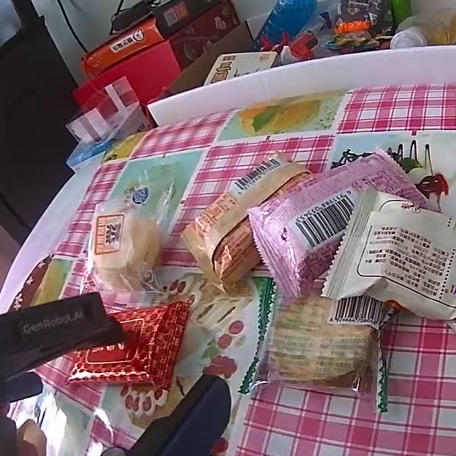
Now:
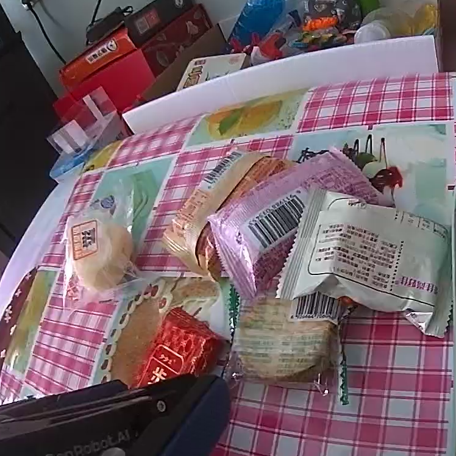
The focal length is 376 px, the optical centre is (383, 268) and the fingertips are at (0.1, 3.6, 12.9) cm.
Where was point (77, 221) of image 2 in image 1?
[102, 212]
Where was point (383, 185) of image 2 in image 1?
[429, 192]
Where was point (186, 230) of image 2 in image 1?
[206, 231]
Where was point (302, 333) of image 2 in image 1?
[342, 336]
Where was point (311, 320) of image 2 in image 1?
[351, 324]
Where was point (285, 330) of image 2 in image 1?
[324, 332]
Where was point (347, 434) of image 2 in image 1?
[395, 444]
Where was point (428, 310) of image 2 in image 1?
out of view
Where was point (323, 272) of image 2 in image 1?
[373, 275]
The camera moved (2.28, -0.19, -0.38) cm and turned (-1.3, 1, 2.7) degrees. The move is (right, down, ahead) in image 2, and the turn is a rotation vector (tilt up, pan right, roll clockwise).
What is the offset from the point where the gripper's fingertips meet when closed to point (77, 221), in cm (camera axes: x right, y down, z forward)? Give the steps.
Match in image 1: (102, 212)
Lens distortion: too large to triangulate
Depth by eye ≈ 21.9 cm
Right of the camera ≈ -23.8 cm
Down from the camera ≈ -3.6 cm
Offset = (right, down, depth) - fingertips = (-23.8, -3.6, 21.9) - (0.1, 3.6, 12.9) = (-23.9, -7.2, 9.0) cm
Would closing now pinch that exact spot? no
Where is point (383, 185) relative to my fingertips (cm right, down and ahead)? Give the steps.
Match in image 1: (429, 192)
Lens distortion: small
With the camera's turn undone = (429, 192) rotated by (1.3, -1, -2.7) degrees = (419, 181)
Parallax in x = 419 - 383 = 36 px
Pixels from centre = 419 - 383 = 36 px
Depth = (focal length * move right - pixels from centre * move ahead) / parallax = (376 * 2.28 - 36 * (-0.38)) / 36 = (857.28 - (-13.68)) / 36 = 870.96 / 36 = 24.2 cm
Right of the camera = (x - centre x) * depth / focal length = (383 - 383) * 24.2 / 376 = 0.0 cm
Down from the camera = (y - centre y) * depth / focal length = (185 - 268) * 24.2 / 376 = -5.3 cm
Offset = (right, down, depth) - fingertips = (0.0, -5.3, 24.2) - (0.1, 3.6, 12.9) = (-0.1, -8.9, 11.3) cm
Would closing now pinch that exact spot? no
